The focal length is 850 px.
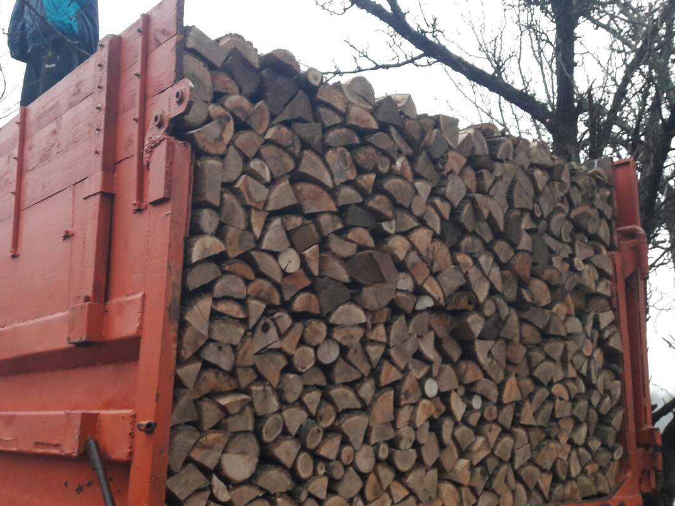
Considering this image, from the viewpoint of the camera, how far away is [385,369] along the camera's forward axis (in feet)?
10.3

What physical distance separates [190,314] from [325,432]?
0.69 meters

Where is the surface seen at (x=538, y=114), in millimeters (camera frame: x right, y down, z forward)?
(1388, -959, 6005)

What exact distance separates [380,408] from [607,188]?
1.98 meters

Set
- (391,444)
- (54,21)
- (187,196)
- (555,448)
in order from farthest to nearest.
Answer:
(54,21)
(555,448)
(391,444)
(187,196)

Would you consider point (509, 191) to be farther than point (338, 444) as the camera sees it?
Yes

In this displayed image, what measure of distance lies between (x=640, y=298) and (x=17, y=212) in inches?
117

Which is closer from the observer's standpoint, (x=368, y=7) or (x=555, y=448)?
(x=555, y=448)

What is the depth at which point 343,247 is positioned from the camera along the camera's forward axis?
3.06m

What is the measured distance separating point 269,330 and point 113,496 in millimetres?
709

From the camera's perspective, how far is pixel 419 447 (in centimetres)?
322

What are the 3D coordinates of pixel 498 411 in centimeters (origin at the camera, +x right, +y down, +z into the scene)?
(67, 66, 358)

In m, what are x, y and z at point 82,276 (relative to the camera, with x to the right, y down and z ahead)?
(-0.88, 0.08, 2.89)

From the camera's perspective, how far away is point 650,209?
532 cm

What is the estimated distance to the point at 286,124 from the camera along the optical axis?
2.99 meters

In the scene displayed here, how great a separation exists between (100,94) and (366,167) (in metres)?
1.01

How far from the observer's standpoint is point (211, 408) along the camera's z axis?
2.59 meters

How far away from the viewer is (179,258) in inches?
102

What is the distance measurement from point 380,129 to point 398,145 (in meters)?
0.11

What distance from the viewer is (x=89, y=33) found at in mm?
5402

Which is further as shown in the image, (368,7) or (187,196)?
(368,7)

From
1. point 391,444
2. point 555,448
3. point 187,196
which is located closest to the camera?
point 187,196

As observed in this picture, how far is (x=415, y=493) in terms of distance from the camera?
316 centimetres
